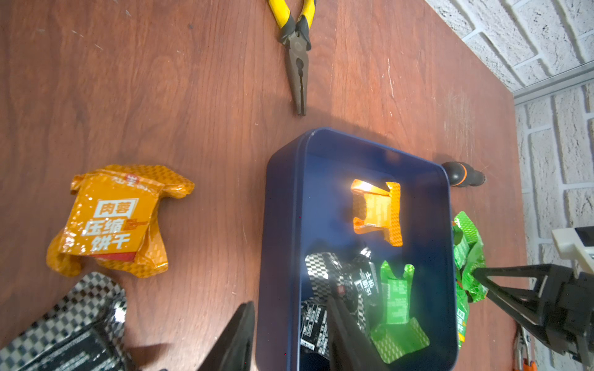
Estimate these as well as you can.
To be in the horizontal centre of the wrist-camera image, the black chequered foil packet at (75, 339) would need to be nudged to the right.
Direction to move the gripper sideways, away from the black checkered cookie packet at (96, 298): right.
